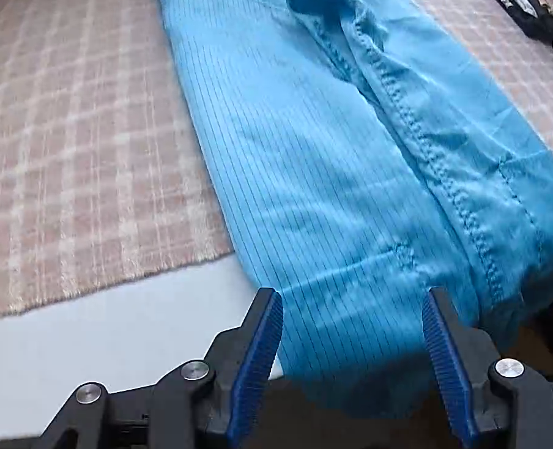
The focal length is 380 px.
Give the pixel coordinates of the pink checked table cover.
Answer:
[30, 149]

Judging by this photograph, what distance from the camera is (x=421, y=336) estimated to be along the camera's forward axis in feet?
0.70

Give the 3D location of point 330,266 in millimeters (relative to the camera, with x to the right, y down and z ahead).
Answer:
(31, 24, 216)

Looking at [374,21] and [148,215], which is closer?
[148,215]

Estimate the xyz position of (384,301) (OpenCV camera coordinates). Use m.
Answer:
(0.062, 0.046, 0.212)

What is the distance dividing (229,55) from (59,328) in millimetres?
239

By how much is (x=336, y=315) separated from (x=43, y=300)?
0.632 ft

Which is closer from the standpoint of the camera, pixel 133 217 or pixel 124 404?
pixel 124 404

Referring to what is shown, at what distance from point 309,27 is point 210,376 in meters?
0.31

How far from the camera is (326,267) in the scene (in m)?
0.21

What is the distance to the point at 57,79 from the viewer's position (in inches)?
11.77

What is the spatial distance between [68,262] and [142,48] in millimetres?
213

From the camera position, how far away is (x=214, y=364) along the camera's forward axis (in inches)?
3.34

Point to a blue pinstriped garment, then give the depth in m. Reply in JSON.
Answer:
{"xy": [335, 125], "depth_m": 0.260}

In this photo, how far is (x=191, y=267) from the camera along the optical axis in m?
0.23

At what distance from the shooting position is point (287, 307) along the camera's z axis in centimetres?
20.8

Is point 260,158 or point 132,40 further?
point 132,40

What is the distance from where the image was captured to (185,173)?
0.868 feet

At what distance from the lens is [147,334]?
0.21 meters
